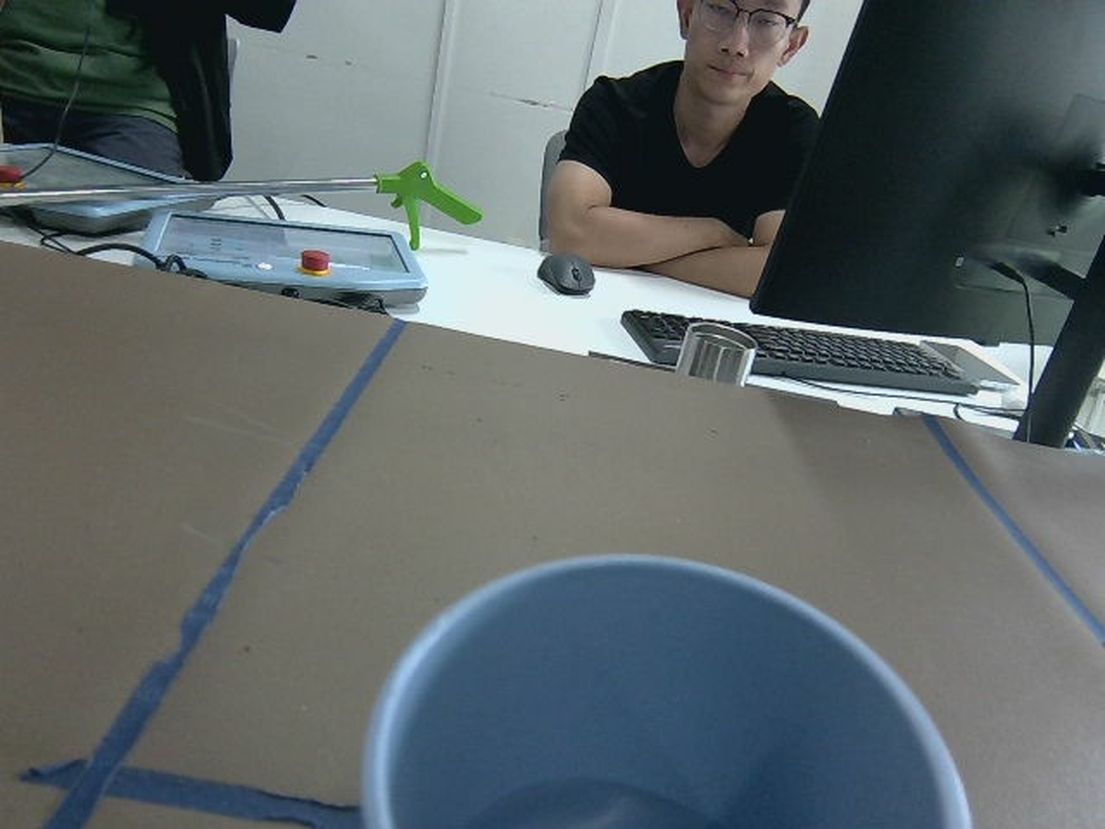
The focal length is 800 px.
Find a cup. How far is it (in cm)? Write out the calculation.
Location: (719, 353)
Edge pixels: (683, 344), (752, 361)
Apparent size = √((752 - 683)² + (361 - 344)²) = 71 px
Real size ≈ 5.5 cm
Depth = focal length × real size / apparent size = 800 × 5.5 / 71 = 62.0 cm
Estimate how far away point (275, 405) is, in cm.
43.7
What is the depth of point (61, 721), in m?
0.237
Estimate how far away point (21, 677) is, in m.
0.248
